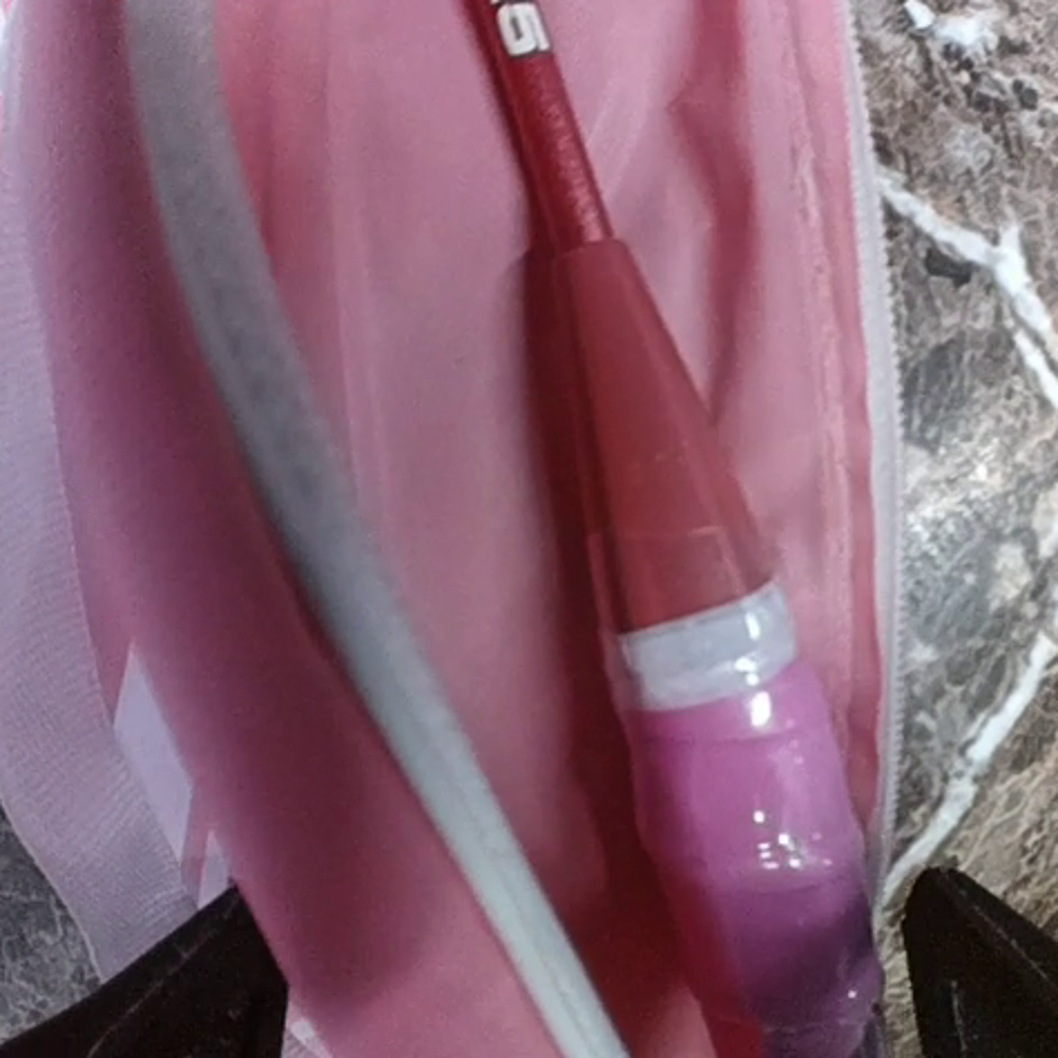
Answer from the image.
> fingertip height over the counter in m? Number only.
0.018
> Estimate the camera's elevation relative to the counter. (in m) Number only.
0.105
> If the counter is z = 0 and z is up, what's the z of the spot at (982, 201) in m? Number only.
0.000
